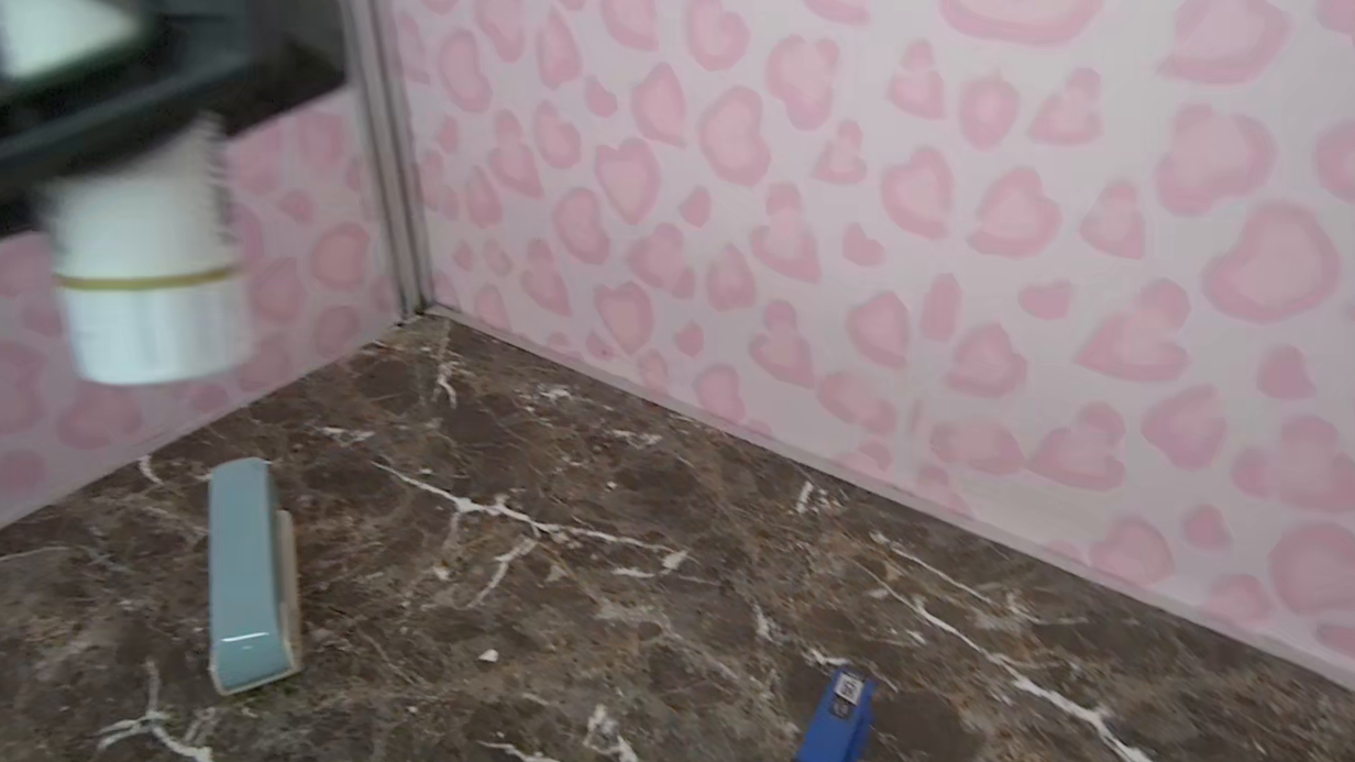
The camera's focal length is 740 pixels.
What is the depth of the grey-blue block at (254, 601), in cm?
48.3
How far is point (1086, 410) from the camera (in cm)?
56.0
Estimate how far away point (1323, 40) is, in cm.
41.4
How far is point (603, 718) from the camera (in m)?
0.449
